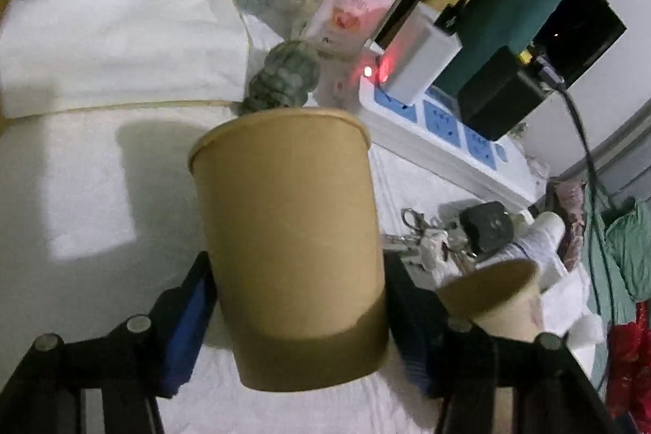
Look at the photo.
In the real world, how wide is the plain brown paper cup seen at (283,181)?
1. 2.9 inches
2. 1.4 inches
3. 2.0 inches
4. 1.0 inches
3.
